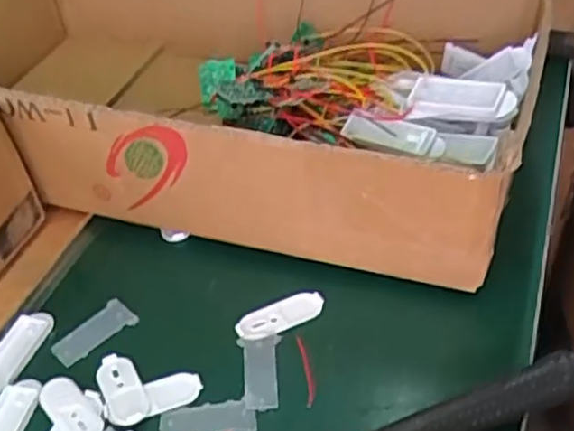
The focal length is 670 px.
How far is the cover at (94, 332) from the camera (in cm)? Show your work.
Edge pixels: (59, 362), (127, 308)
Physical size ≈ 5.0 cm
Size in the image = √((127 − 59)² + (362 − 308)²) = 87 px
Distance from the camera = focal length × physical size / size in the image = 670 × 5.0 / 87 = 38.5 cm
